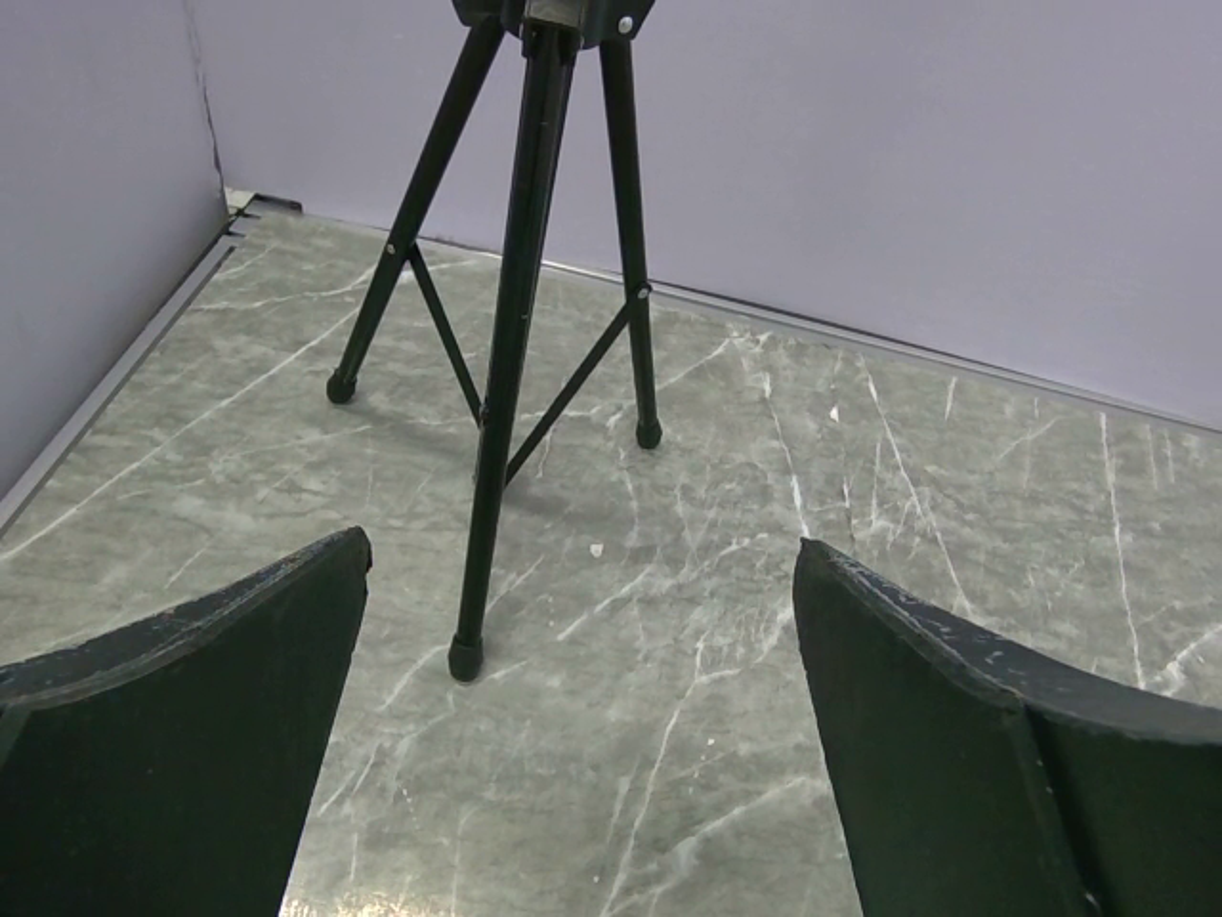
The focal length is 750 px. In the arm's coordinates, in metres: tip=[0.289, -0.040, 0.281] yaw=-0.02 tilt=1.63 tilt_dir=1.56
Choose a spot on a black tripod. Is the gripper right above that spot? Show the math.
Black tripod: at (545, 42)
Going straight down, the gripper lands at: (464, 886)
Gap right in the image ≈ -0.025 m (measured in the arm's xy plane; from this camera angle, the point appears right of the landing spot)
Gap up in the image ≈ 0.188 m
Image right, in the arm's axes = (cos(yaw), sin(yaw)) = (cos(-0.02), sin(-0.02)) = (1.000, -0.020)
Image up, in the arm's axes = (-sin(yaw), cos(yaw)) = (0.020, 1.000)
Move = gap right × image right + gap up × image up = -0.025 × (1.000, -0.020) + 0.188 × (0.020, 1.000) = (-0.021, 0.189) m
Goal = tip + move = (0.289, -0.040) + (-0.021, 0.189) = (0.268, 0.149) m
Distance to move = √((-0.021)² + 0.189²) = 0.190 m
Lined up (within 0.02 m)? 0.190 ≥ 0.02, so no
